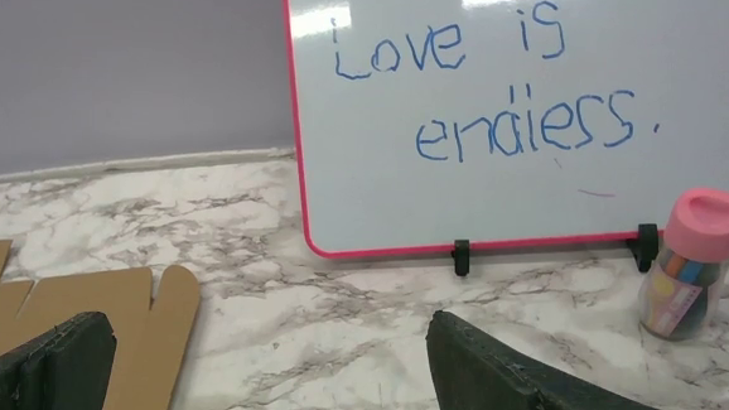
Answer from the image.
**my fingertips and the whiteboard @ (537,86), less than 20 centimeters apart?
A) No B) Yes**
A

